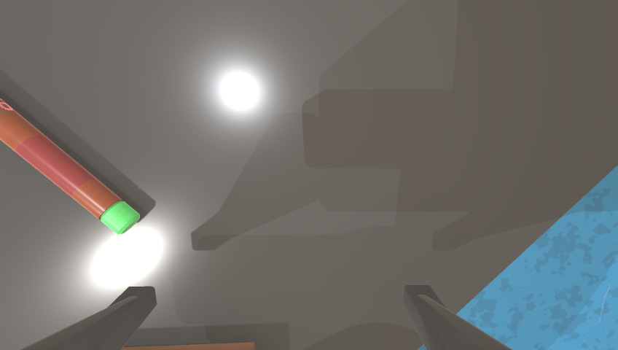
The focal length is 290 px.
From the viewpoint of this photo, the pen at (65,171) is 10.2 centimetres away.
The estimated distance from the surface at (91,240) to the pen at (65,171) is 3.2 centimetres.
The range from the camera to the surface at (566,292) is 12.3 centimetres.
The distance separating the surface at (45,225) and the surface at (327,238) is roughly 11.4 centimetres.
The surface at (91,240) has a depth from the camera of 11.8 centimetres.
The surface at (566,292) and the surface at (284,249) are 12.2 centimetres apart.
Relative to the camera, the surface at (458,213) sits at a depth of 11.5 centimetres.
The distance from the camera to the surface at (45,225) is 11.6 centimetres.
